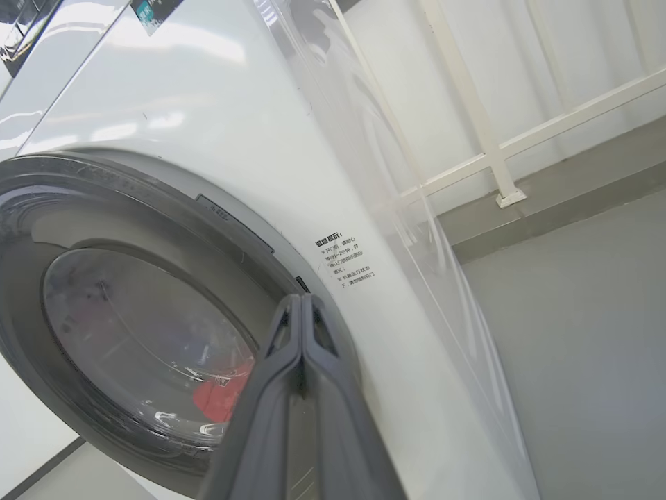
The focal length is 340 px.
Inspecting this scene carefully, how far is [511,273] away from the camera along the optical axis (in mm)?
973

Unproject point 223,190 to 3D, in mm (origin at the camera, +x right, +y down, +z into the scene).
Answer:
(-88, -48, 268)

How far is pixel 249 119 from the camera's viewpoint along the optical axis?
24.3 cm

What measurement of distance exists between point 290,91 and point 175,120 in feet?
0.30

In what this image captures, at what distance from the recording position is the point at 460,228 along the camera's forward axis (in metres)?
1.20

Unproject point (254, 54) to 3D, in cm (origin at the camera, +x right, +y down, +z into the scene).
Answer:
(-5.2, -12.7, 22.6)

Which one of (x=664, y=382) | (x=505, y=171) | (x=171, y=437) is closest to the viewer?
(x=171, y=437)

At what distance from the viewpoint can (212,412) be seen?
457mm

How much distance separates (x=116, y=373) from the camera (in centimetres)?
44.9

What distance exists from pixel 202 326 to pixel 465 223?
3.277 feet

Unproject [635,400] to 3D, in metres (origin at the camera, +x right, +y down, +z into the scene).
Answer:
(0.460, 0.229, 0.538)

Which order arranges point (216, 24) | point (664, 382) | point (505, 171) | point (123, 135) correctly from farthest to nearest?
1. point (505, 171)
2. point (664, 382)
3. point (123, 135)
4. point (216, 24)

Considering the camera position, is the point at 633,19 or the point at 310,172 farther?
the point at 633,19

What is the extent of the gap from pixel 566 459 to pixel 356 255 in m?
0.51

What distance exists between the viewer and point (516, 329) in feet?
2.59

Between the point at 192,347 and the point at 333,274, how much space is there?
0.29 m

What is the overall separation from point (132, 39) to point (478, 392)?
0.42 metres

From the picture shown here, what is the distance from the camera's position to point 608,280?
77.6cm

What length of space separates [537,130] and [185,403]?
118.1 centimetres

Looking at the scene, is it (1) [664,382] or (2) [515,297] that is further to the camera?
(2) [515,297]

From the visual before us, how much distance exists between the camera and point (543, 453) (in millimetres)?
532

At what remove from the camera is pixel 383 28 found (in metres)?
1.11
